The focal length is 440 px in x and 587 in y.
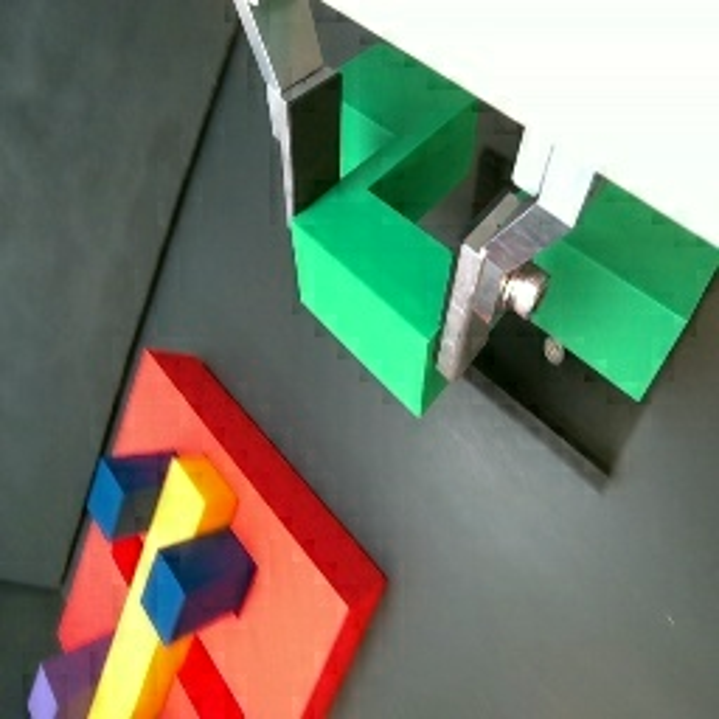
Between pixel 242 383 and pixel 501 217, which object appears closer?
pixel 501 217

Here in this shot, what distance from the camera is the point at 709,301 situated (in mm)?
218

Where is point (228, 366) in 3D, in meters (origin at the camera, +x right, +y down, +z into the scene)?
(-0.107, 0.003, 0.385)

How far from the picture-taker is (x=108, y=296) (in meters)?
0.430

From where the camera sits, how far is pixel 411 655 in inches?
11.28

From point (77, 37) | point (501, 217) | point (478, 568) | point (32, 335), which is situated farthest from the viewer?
point (32, 335)

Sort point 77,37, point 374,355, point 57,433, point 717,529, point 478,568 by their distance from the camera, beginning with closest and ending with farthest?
point 374,355, point 717,529, point 478,568, point 77,37, point 57,433

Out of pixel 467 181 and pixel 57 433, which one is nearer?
pixel 467 181

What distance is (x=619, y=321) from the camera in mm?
154

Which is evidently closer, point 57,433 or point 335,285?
point 335,285

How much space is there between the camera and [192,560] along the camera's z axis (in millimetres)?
264

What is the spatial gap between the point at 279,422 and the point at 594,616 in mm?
232

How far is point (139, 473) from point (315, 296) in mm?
189

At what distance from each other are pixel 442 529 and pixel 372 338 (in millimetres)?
155

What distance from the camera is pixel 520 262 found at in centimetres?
11.0

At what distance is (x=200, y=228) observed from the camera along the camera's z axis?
1.356 feet

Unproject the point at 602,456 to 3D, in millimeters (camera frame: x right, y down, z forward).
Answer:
(134, 38, 233)

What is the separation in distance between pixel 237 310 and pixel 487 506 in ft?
0.780

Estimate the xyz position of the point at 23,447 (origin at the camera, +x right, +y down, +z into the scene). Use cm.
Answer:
(-33.8, 6.6, 44.9)

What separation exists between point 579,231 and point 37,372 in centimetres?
48.2

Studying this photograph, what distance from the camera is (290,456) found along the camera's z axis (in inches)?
13.59

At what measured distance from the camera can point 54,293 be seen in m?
0.418

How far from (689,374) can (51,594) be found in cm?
61.7
